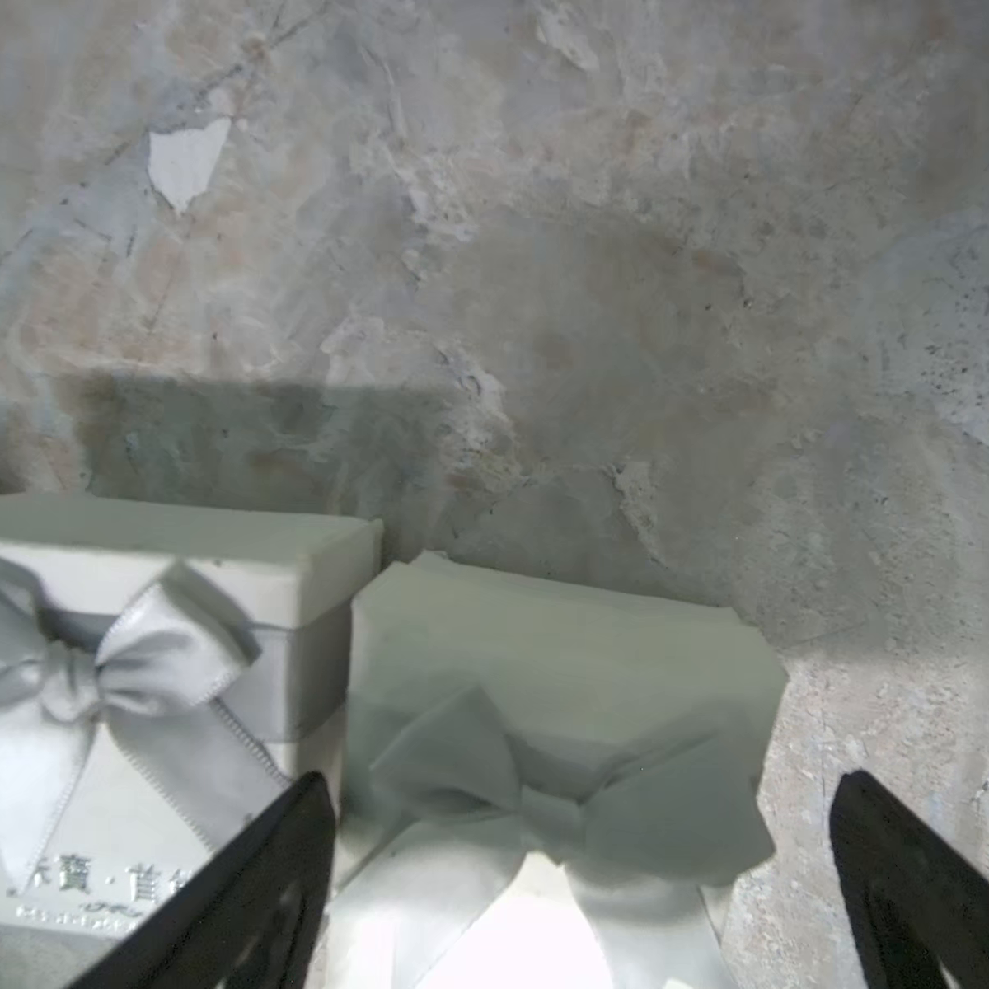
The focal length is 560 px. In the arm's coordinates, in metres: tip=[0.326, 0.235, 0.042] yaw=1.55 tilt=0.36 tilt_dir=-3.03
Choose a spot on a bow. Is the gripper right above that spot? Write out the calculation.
Bow: pixel (150, 681)
Where the gripper would land: (576, 805)
Gap right in the image ≈ -0.075 m
Gap up in the image ≈ 0.018 m
Image right, in the arm's axes = (cos(yaw), sin(yaw)) = (cos(1.55), sin(1.55)) = (0.021, 1.000)
Image up, in the arm's axes = (-sin(yaw), cos(yaw)) = (-1.000, 0.021)
Move = gap right * image right + gap up * image up = -0.075 * (0.021, 1.000) + 0.018 * (-1.000, 0.021) = (-0.020, -0.075) m
Target = tip + move = (0.326, 0.235) + (-0.020, -0.075) = (0.306, 0.160) m
Length of the move = sqrt((-0.020)^2 + (-0.075)^2) = 0.078 m
Lined up (within 0.02 m)? 0.078 >= 0.02, so no
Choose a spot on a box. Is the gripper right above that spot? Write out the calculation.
Box: pixel (271, 571)
Where the gripper would land: (576, 805)
Gap right in the image ≈ -0.054 m
Gap up in the image ≈ 0.036 m
Image right, in the arm's axes = (cos(yaw), sin(yaw)) = (cos(1.55), sin(1.55)) = (0.021, 1.000)
Image up, in the arm's axes = (-sin(yaw), cos(yaw)) = (-1.000, 0.021)
Move = gap right * image right + gap up * image up = -0.054 * (0.021, 1.000) + 0.036 * (-1.000, 0.021) = (-0.037, -0.053) m
Target = tip + move = (0.326, 0.235) + (-0.037, -0.053) = (0.289, 0.182) m
Length of the move = sqrt((-0.037)^2 + (-0.053)^2) = 0.065 m
Lined up (within 0.02 m)? 0.065 >= 0.02, so no
